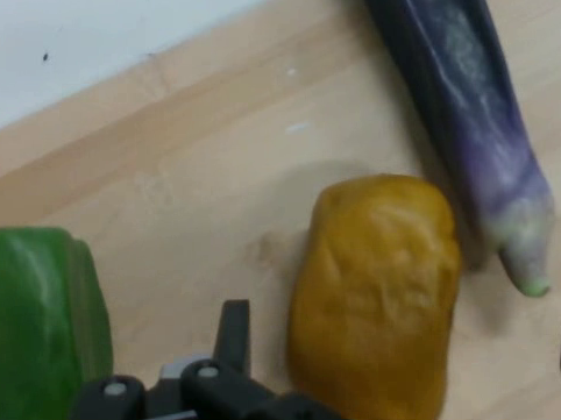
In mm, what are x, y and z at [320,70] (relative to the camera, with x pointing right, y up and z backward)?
(17, 60, -298)

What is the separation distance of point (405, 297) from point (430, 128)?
7.8cm

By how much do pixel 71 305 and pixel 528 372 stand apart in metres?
0.166

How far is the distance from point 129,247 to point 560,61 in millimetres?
194

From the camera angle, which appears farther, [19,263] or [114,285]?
[114,285]

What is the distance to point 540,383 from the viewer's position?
26.4 cm

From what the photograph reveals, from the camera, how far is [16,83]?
310 mm

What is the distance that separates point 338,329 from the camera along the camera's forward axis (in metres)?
0.227

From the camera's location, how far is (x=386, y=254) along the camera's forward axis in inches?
9.11

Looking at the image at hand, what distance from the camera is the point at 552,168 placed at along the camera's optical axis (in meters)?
0.284

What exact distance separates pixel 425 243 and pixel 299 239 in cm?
6.3

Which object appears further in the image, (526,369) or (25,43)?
(25,43)

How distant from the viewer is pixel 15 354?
0.215 meters

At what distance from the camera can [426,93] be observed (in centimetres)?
26.8

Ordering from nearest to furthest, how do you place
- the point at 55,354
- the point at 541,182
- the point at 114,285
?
the point at 55,354
the point at 541,182
the point at 114,285

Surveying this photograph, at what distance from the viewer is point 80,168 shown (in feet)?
0.951

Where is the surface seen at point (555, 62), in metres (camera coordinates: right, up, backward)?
(0.115, 0.062, -0.296)

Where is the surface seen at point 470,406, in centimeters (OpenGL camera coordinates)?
(7.0, -7.3, -26.2)

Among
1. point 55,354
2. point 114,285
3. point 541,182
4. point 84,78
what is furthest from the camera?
point 84,78

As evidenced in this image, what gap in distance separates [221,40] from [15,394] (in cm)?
16.5

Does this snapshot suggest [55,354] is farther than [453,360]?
No

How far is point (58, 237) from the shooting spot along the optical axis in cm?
23.2

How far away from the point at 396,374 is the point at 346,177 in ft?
0.300
